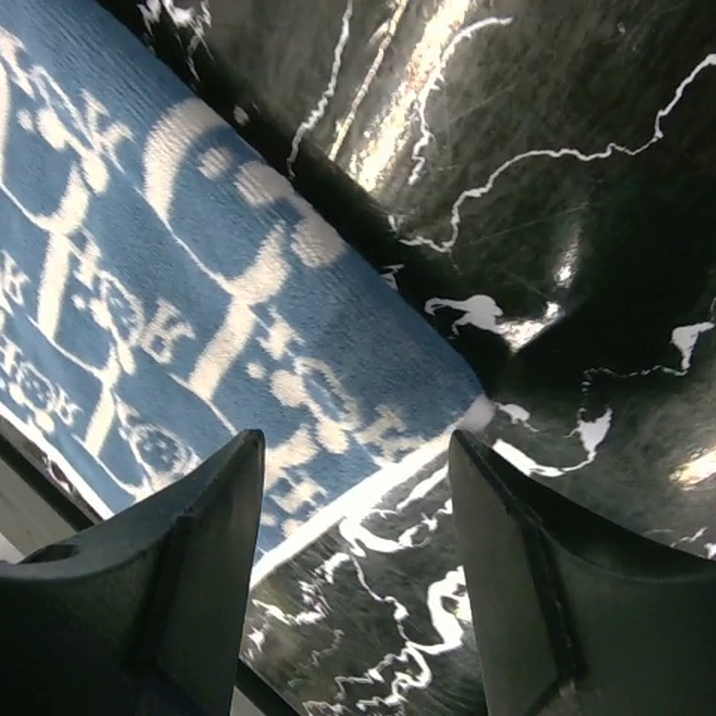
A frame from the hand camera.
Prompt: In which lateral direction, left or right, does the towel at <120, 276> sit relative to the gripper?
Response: left

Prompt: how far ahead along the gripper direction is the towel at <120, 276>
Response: 7.1 cm

